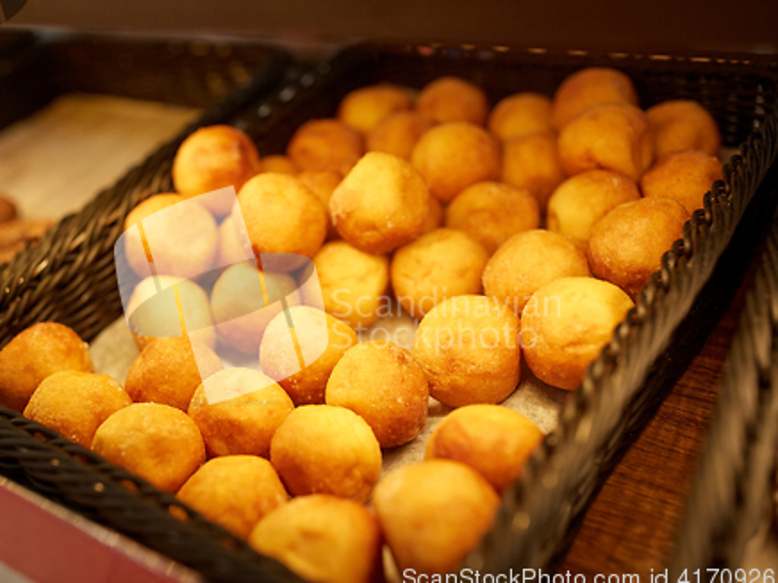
### I need the width of the golden brown pastry ball at (434,514). In mm, please. Just the number.
45

### The golden brown pastry ball at (434,514) is how far from the camera (mm)? Just the number.
311

